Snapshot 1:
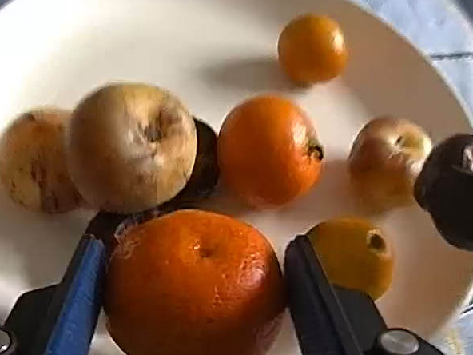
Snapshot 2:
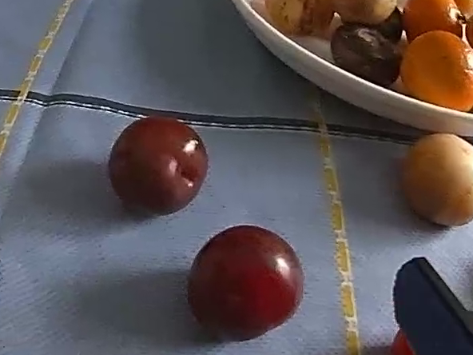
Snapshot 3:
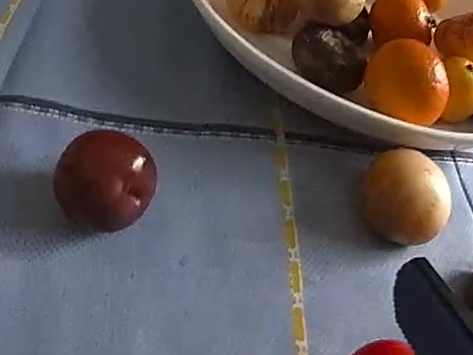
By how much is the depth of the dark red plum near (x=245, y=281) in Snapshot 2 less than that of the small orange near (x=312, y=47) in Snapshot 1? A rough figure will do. 10 centimeters.
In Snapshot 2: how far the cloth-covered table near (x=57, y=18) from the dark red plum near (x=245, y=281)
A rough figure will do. 23 centimeters.
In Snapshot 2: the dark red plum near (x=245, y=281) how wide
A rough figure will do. 4 centimeters.
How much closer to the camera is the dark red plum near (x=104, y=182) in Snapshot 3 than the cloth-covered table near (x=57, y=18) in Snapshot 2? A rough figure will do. 13 centimeters.
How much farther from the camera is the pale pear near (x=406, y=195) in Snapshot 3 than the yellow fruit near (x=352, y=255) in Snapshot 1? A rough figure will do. 4 centimeters.
